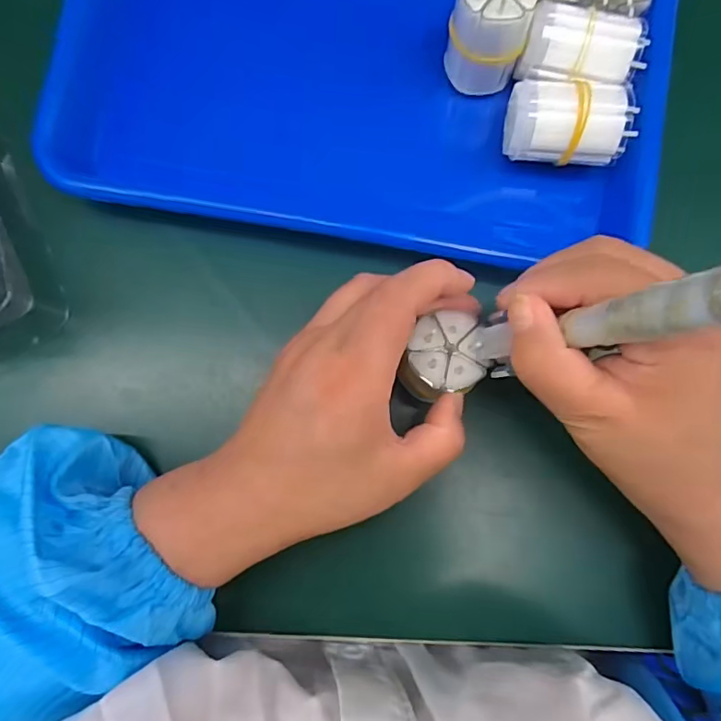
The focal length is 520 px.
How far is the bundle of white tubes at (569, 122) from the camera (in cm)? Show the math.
Edges: (503, 127), (637, 132)
Actual size ≈ 7.3 cm
Apparent size = √((637 - 503)² + (132 - 127)²) = 134 px
Distance = focal length × actual size / apparent size = 520 × 7.3 / 134 = 28.3 cm
